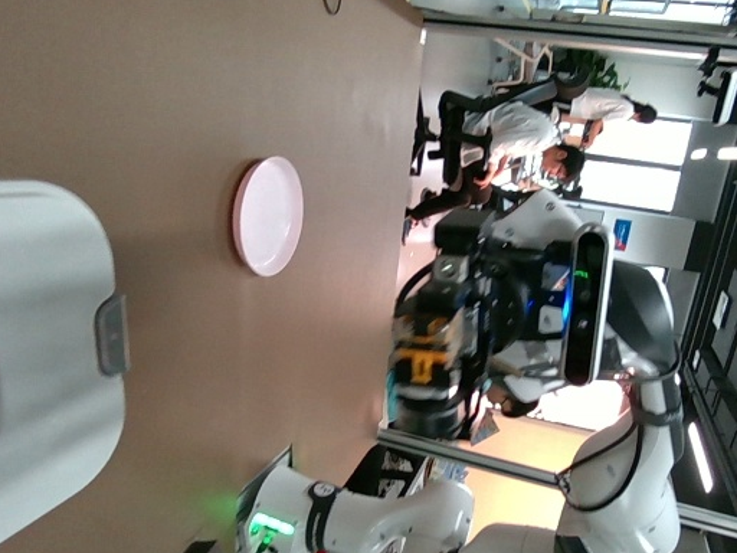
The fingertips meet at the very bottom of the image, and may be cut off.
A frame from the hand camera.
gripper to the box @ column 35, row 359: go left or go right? Left.
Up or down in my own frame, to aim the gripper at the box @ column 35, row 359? The gripper should go up.
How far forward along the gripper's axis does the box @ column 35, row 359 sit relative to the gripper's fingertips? Around 20.9cm forward.
